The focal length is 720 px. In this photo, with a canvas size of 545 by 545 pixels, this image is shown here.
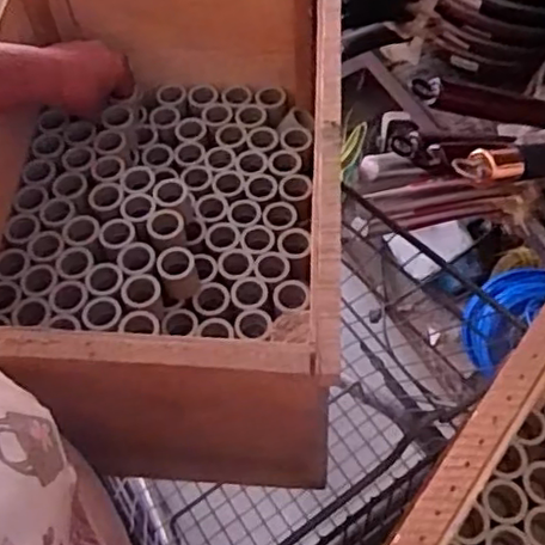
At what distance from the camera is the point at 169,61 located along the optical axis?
75.3 cm

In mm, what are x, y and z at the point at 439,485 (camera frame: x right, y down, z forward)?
(74, 96, 329)

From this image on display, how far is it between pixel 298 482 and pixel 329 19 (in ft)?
1.288

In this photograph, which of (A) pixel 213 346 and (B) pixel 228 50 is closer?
(A) pixel 213 346

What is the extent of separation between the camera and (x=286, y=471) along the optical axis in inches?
24.69

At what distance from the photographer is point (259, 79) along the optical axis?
76.5 centimetres

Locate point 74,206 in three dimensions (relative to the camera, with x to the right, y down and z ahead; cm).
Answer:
(-18.0, -6.0, 64.7)

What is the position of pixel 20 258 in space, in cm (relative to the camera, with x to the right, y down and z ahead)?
(-21.9, -1.2, 61.8)

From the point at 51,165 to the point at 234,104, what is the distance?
0.662 feet

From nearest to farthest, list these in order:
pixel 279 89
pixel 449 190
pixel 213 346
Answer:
pixel 213 346
pixel 279 89
pixel 449 190

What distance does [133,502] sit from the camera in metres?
0.906

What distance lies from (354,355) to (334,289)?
2.141ft

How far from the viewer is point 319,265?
18.42 inches

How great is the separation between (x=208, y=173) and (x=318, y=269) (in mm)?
280

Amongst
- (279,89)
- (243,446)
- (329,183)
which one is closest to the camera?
(329,183)

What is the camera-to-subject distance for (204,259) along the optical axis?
653 mm

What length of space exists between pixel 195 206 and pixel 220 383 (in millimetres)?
253

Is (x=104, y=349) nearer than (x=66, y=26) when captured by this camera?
Yes

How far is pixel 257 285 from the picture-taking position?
2.093 feet

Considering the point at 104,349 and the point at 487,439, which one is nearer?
the point at 487,439

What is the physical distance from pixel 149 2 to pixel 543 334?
49.1 cm

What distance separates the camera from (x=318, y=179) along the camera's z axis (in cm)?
50.4

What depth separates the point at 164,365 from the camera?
1.440ft
